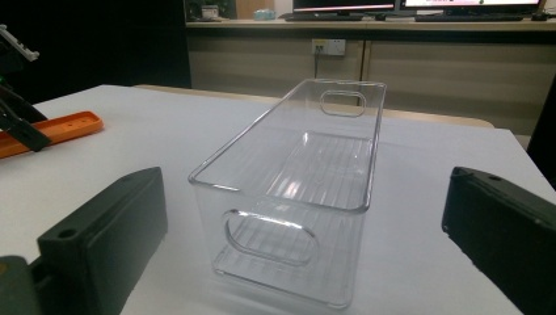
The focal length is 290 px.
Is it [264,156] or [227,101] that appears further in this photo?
[227,101]

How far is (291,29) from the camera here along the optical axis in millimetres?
1491

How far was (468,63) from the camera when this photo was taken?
1.306 meters

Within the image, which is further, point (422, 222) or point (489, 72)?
point (489, 72)

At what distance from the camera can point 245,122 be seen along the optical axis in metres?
0.439

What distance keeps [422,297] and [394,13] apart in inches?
69.50

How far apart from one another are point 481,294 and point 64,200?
1.145 ft

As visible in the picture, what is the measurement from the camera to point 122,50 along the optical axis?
1.332 m

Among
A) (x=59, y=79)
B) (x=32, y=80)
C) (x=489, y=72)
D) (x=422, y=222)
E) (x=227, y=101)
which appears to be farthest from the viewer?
(x=489, y=72)

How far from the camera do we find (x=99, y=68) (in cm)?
117.7

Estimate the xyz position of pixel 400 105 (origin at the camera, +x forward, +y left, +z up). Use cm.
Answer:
(150.0, -64.9, 27.1)

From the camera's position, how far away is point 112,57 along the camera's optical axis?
49.56 inches

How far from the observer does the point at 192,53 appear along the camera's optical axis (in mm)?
1759

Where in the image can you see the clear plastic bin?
(308, 190)

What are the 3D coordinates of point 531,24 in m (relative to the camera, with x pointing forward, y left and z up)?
(1.137, -1.018, 0.531)

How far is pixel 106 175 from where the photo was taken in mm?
311

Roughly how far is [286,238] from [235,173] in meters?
0.071

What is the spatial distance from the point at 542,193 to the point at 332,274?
0.245 metres
